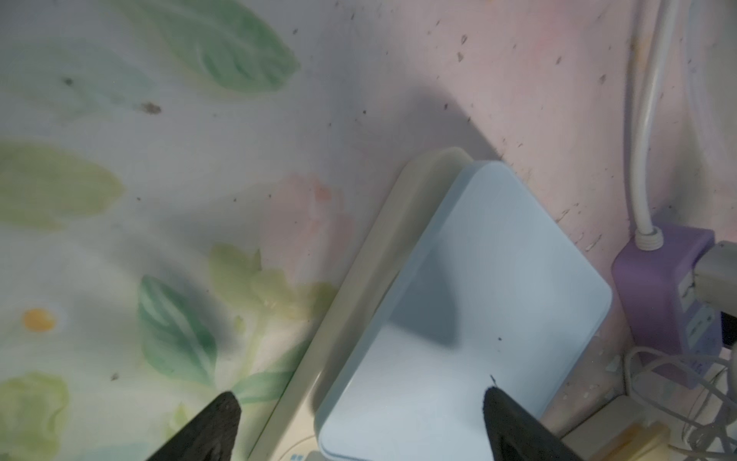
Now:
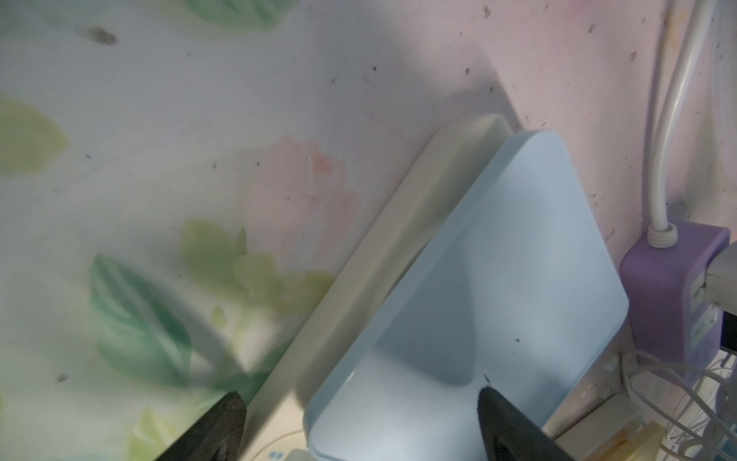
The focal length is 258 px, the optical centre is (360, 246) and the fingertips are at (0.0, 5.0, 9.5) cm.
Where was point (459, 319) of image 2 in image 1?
[443, 320]
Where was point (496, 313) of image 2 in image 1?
[478, 315]
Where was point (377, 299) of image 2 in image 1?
[372, 304]
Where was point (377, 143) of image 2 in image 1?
[368, 172]
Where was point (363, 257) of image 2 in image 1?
[360, 269]
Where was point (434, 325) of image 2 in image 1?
[421, 326]
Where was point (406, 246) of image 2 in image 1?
[396, 258]
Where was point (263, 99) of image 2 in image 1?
[272, 144]
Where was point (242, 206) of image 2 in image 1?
[257, 231]
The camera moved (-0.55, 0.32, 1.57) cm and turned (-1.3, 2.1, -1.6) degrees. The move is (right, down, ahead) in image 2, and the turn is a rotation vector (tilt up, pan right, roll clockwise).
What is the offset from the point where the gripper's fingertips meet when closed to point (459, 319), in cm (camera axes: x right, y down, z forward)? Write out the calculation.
Match in image 1: (443, 320)
Lens distortion: small
Without the rotation = (443, 320) rotated by (1.3, -2.1, 1.6) degrees = (430, 315)
Disparity in x = 430 - 459 = -29 px
Pixels from centre = 430 - 360 = 70 px
Depth = (focal length · move right - pixels from centre · move ahead) / disparity = (258 · (-0.55) - 70 · 1.57) / (-29) = (-141.9 - 109.9) / (-29) = -251.8 / (-29) = 8.7 cm
Right of the camera ≈ 3.3 cm
Down from the camera ≈ 2.3 cm
Offset = (right, down, depth) - fingertips = (3.3, 2.3, 8.7) - (0.0, 5.0, 9.5) = (3.3, -2.7, -0.8) cm
Would closing now pinch that exact spot? no
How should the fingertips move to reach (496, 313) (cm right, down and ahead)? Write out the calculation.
Match in image 1: (478, 315)
Lens distortion: small
Without the rotation = (478, 315) rotated by (1.3, -2.1, 1.6) degrees = (464, 311)
Disparity in x = 464 - 496 = -32 px
Pixels from centre = 464 - 360 = 104 px
Depth = (focal length · move right - pixels from centre · move ahead) / disparity = (258 · (-0.55) - 104 · 1.57) / (-32) = (-141.9 - 163.28) / (-32) = -305.18 / (-32) = 9.5 cm
Right of the camera ≈ 5.0 cm
Down from the camera ≈ 2.3 cm
Offset = (right, down, depth) - fingertips = (5.0, 2.3, 9.5) - (0.0, 5.0, 9.5) = (5.0, -2.7, 0.0) cm
Would closing now pinch that exact spot? no
